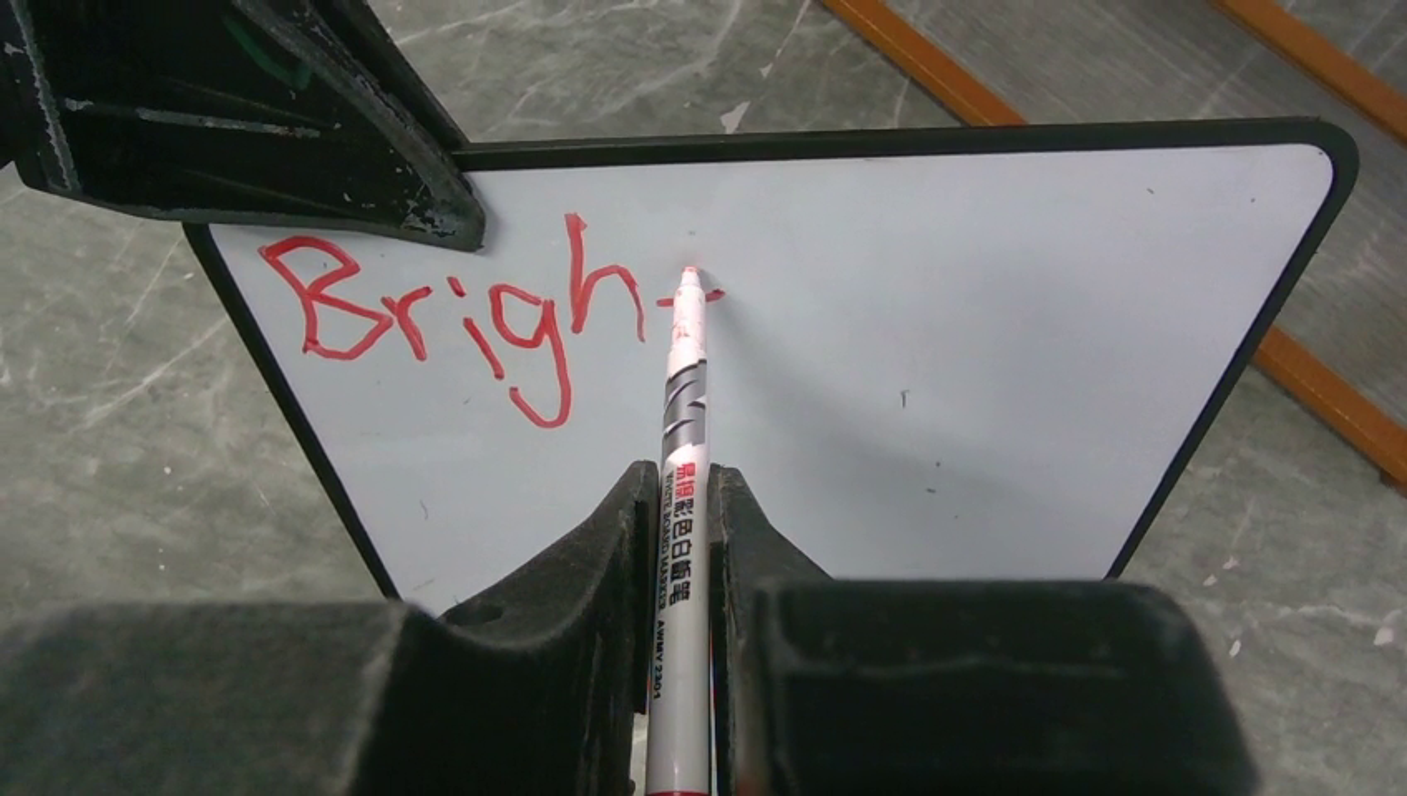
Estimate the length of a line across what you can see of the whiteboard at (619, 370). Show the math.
True size: about 29.5 cm
Opposite edges: (274, 388), (1258, 337)
Size in the image = sqrt((1258 - 274)^2 + (388 - 337)^2) = 985 px
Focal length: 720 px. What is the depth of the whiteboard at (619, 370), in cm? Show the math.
Depth = focal length * true size / size in the image = 720 * 29.5 / 985 = 21.6 cm
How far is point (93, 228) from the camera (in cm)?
36.3
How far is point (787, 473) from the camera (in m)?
0.24
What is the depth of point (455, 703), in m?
0.05
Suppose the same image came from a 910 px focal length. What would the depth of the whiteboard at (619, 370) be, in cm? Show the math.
Depth = focal length * true size / size in the image = 910 * 29.5 / 985 = 27.3 cm
